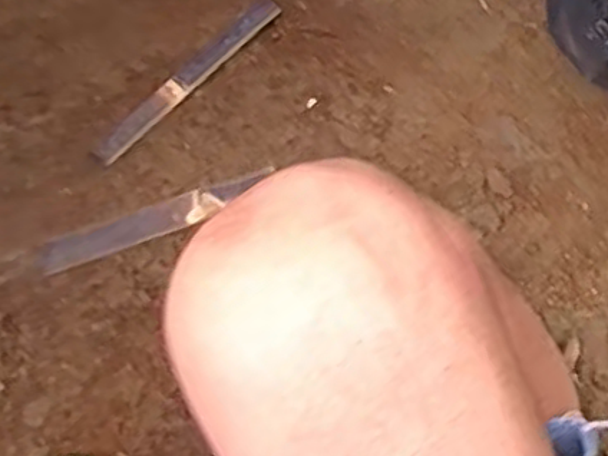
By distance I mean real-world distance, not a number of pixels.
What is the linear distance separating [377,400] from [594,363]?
0.472 meters

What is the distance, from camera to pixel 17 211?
2.716ft

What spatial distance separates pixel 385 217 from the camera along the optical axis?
321 mm

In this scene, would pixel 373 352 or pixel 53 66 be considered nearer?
pixel 373 352

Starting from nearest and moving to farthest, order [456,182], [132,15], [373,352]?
[373,352]
[456,182]
[132,15]

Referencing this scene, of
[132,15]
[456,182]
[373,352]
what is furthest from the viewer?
[132,15]

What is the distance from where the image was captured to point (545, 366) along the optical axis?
392mm

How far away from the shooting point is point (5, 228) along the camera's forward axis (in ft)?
2.702

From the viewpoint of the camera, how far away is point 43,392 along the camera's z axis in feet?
2.603

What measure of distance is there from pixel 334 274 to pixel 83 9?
0.642 metres

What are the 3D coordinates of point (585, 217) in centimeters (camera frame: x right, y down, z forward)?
(24.6, -0.9, 73.0)

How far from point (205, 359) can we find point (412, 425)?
0.075m

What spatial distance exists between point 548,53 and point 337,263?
1.750 feet

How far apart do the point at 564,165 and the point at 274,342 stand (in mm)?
509

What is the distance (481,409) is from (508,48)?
0.522 metres

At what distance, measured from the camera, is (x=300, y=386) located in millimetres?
298

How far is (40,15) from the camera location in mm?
866

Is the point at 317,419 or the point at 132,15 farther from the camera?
the point at 132,15

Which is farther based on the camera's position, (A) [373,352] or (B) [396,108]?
(B) [396,108]

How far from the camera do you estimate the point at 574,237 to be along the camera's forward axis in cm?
73.0

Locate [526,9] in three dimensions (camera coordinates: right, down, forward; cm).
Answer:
(20.7, -20.4, 77.5)

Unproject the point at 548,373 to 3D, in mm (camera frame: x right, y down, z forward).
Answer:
(113, 68, 393)

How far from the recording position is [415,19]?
79.6 cm
